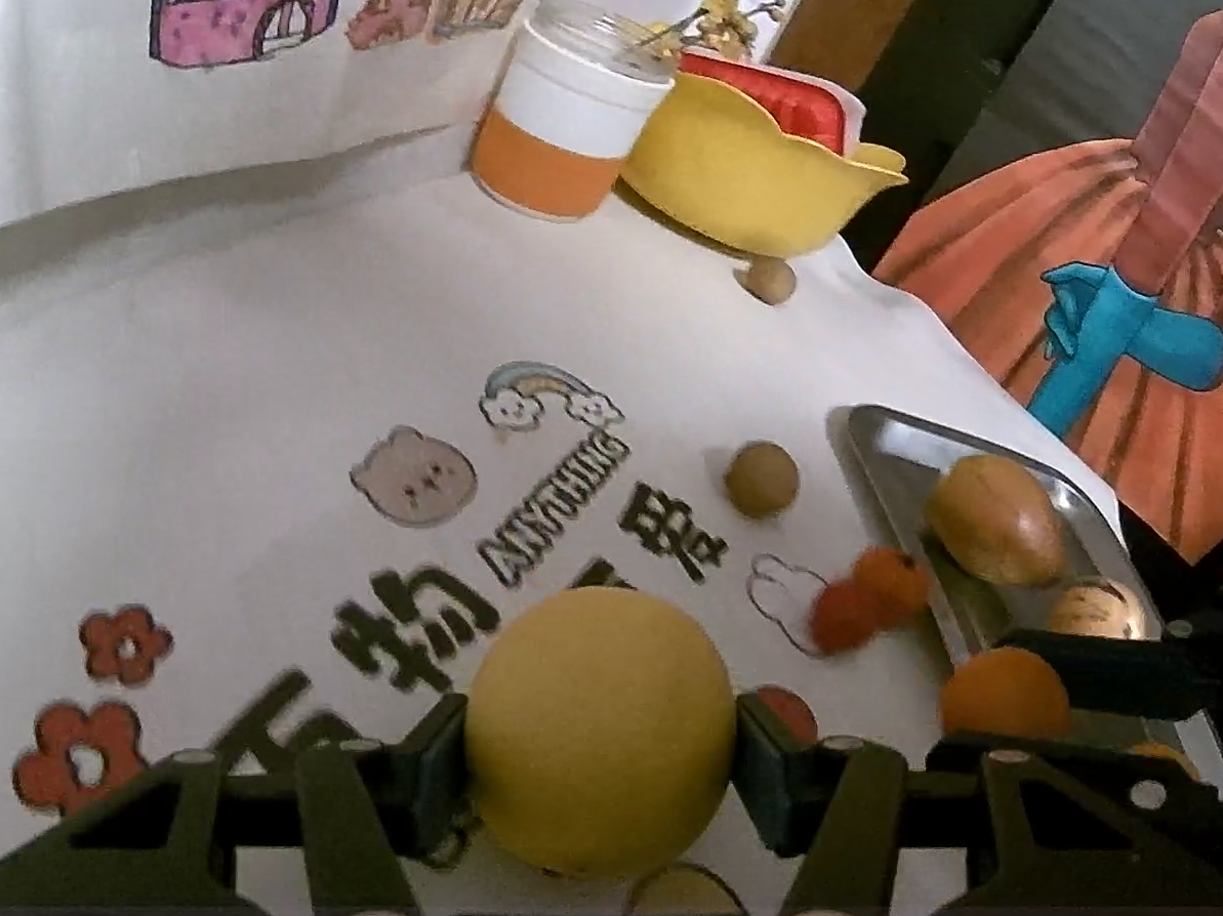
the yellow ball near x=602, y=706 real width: 46 millimetres
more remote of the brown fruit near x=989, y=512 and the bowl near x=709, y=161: The bowl
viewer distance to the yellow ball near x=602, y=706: 121 millimetres
